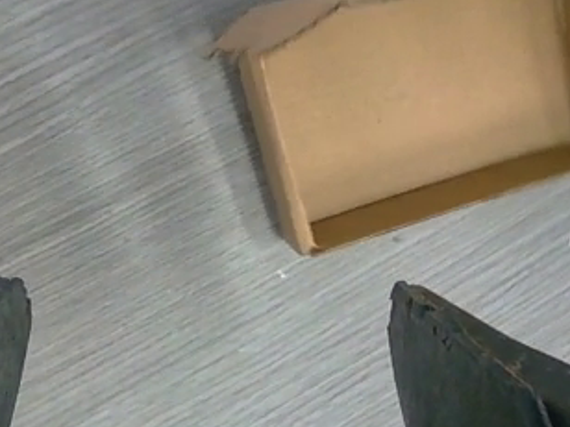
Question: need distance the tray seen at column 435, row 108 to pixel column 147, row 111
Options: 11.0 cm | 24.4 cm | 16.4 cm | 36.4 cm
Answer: 11.0 cm

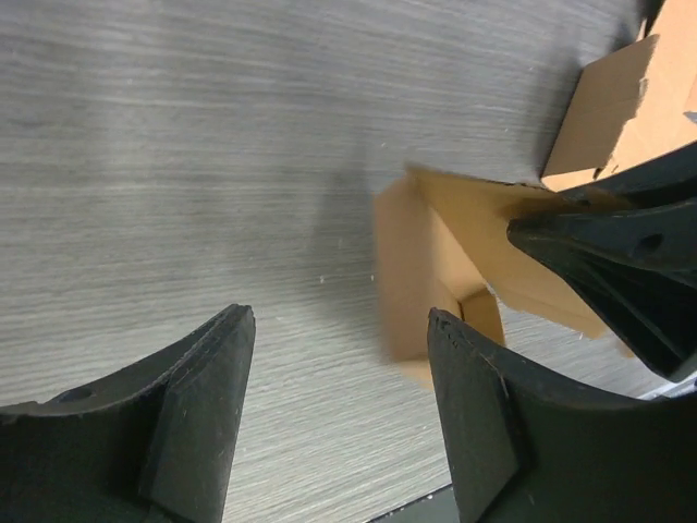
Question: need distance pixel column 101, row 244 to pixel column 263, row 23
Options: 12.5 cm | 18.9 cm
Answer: 12.5 cm

